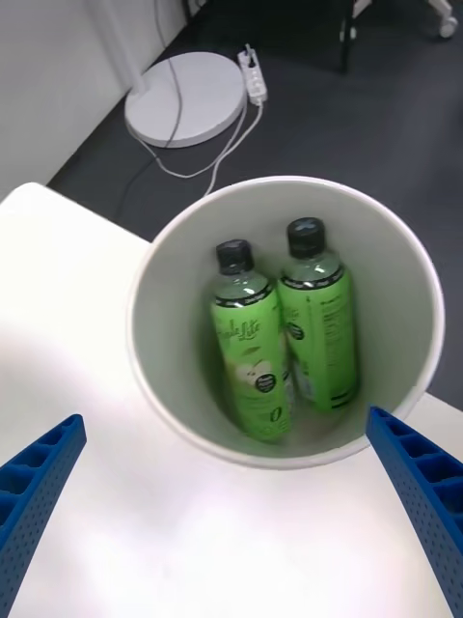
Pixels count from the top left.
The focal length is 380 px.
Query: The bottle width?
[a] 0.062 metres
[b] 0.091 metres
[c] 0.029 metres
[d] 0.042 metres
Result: [a] 0.062 metres
